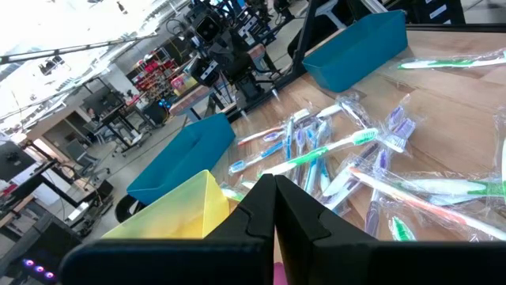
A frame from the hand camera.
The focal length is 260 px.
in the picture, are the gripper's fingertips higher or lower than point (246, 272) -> higher
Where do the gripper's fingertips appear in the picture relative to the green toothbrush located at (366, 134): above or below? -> below
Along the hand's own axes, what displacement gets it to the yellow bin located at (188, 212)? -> left: 134 millimeters, down: 225 millimeters and forward: 307 millimeters
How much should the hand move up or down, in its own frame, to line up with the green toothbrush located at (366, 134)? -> down: 48 millimeters
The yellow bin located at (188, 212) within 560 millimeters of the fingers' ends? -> yes
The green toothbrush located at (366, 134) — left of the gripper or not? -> no
